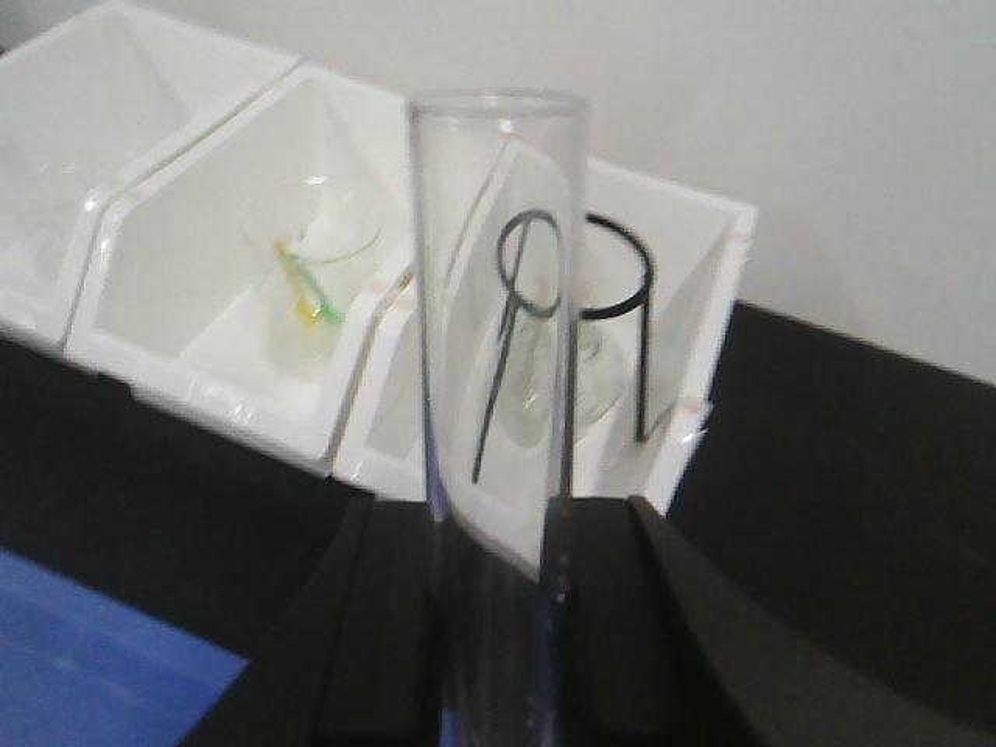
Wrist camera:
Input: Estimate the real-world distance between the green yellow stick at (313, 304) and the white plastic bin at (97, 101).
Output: approx 22.4cm
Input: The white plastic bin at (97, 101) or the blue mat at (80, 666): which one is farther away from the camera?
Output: Farther: the white plastic bin
